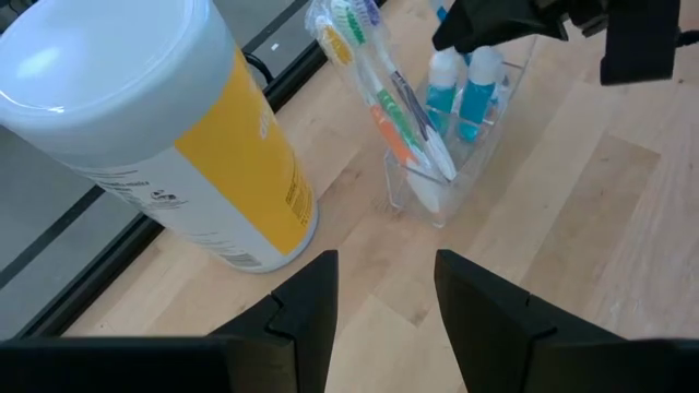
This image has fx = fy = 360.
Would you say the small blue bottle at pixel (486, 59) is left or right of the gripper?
right
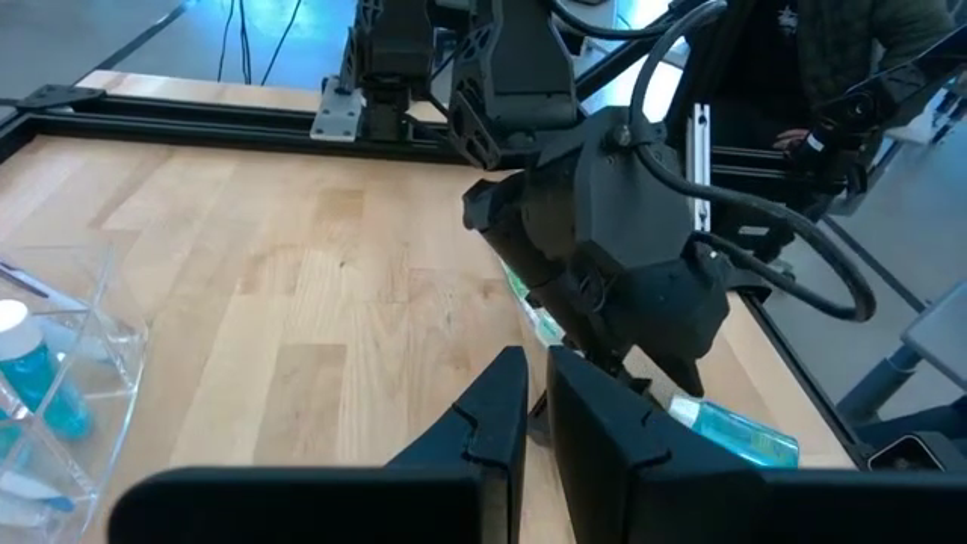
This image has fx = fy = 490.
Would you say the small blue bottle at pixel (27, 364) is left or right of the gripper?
left
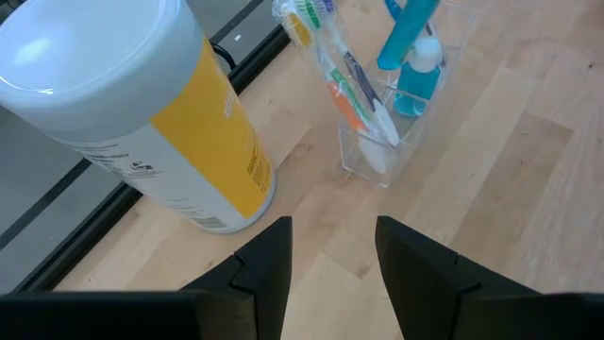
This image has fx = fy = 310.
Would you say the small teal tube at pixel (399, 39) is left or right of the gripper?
right
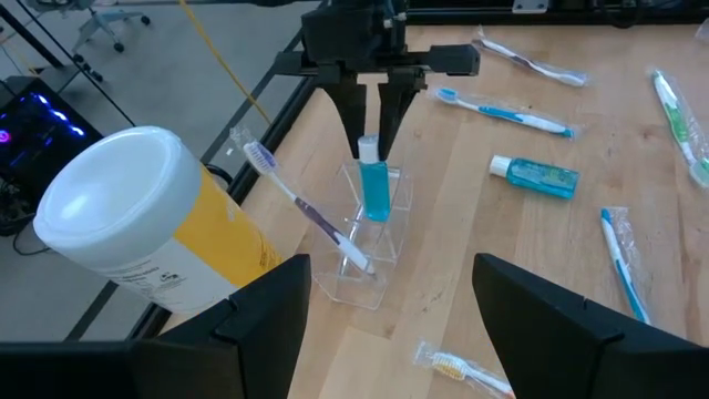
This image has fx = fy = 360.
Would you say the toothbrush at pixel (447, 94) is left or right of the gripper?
right
